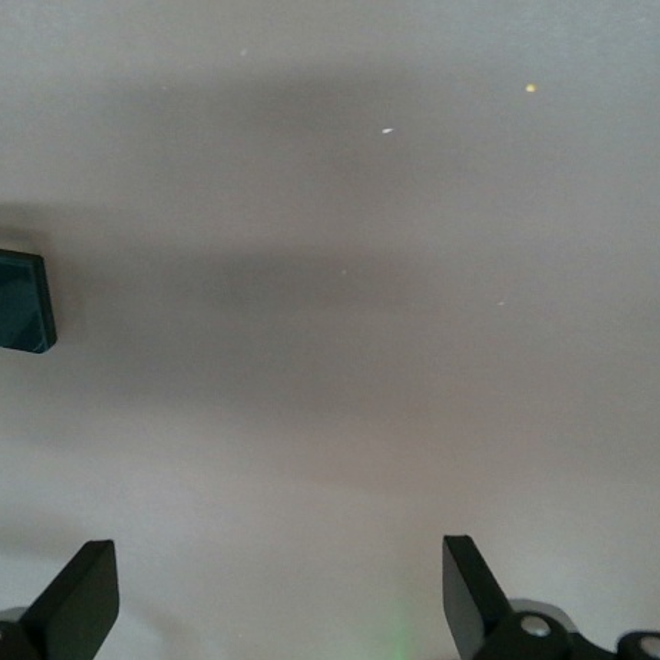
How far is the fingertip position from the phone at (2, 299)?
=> About 381 mm.
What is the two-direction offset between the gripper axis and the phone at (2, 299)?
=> 239 mm left, then 64 mm up.
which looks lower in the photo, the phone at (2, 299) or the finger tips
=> The finger tips.
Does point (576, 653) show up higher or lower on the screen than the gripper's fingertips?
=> Lower.
